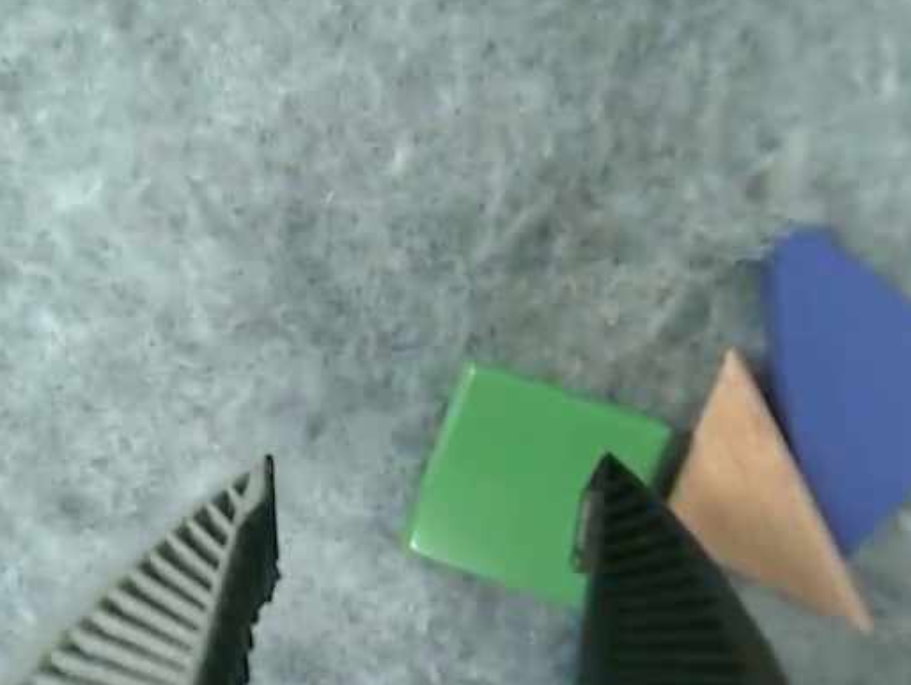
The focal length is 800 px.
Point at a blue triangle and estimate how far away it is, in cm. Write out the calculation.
Location: (849, 339)
Opposite edges: (841, 248), (870, 533)
Span in pixels = √((870 - 841)² + (533 - 248)²) = 286 px
True span ≈ 4.4 cm
Distance = focal length · true span / span in pixels = 800 · 4.4 / 286 = 12.3 cm
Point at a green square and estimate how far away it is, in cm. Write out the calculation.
Location: (523, 442)
Opposite edges: (502, 582), (569, 393)
Span in pixels = √((569 - 502)² + (582 - 393)²) = 201 px
True span ≈ 3.2 cm
Distance = focal length · true span / span in pixels = 800 · 3.2 / 201 = 12.7 cm
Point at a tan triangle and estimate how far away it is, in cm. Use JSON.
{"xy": [739, 494], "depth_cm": 11.9}
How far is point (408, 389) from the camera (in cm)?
13.0
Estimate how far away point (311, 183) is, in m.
0.124
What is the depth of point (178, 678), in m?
0.083
